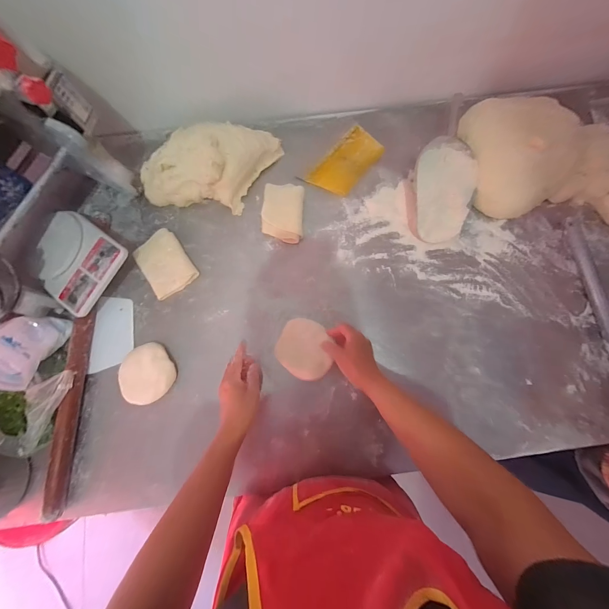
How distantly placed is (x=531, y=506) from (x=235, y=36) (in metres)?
0.87

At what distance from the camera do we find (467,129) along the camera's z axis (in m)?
0.57

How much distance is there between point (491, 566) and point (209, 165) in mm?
682

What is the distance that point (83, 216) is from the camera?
0.53 metres

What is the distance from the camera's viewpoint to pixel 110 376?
1.727 feet

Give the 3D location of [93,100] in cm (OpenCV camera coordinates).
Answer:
(-45.8, -44.2, 56.6)

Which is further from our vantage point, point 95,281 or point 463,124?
point 463,124

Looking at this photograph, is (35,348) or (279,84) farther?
(279,84)

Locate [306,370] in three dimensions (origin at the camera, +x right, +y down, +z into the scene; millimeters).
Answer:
(3, 125, 493)

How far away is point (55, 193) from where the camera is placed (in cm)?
57.4

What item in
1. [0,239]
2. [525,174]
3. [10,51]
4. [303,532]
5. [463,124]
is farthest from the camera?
[463,124]

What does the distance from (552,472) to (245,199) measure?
44.02 inches

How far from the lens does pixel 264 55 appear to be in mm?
568

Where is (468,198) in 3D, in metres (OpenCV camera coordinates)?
(0.345, -0.223, 0.548)

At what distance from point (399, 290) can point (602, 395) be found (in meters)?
0.43

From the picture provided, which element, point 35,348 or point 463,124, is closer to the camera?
point 35,348

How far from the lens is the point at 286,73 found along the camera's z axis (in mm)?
597

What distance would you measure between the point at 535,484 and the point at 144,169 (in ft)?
4.37

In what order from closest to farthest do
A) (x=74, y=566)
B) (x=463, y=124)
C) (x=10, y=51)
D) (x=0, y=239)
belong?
1. (x=10, y=51)
2. (x=0, y=239)
3. (x=463, y=124)
4. (x=74, y=566)

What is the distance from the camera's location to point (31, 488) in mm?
483

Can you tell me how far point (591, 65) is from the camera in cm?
61.1

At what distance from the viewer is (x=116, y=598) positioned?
0.27m

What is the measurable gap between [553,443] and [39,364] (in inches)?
37.49
